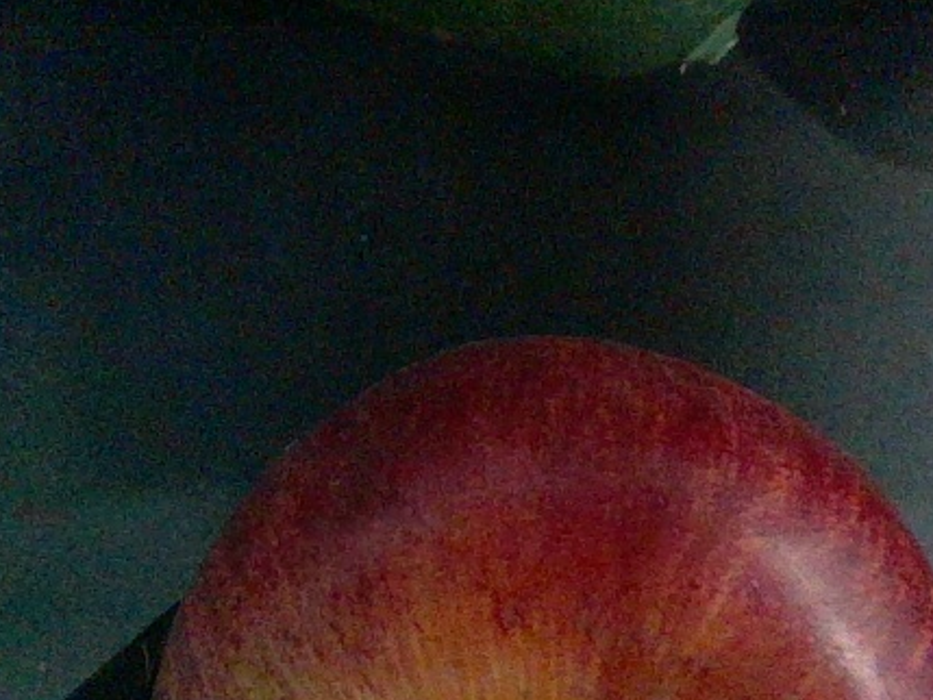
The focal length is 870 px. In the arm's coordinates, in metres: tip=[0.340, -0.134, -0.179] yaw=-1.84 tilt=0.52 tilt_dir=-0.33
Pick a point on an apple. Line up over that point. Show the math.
Apple: pixel (570, 648)
Spot straight below the gripper: (531, 637)
Error right in the image ≈ -0.002 m
Error up in the image ≈ 0.008 m
Image right, in the arm's axes = (cos(yaw), sin(yaw)) = (cos(-1.84), sin(-1.84)) = (-0.266, -0.964)
Image up, in the arm's axes = (-sin(yaw), cos(yaw)) = (0.964, -0.266)
Move = error right * image right + error up * image up = -0.002 * (-0.266, -0.964) + 0.008 * (0.964, -0.266) = (0.008, 0.000) m
Target = tip + move = (0.340, -0.134) + (0.008, 0.000) = (0.348, -0.134) m
Length of the move = sqrt(0.008^2 + 0.000^2) = 0.008 m
Already lined up (within 0.02 m)? 0.008 < 0.02, so yes
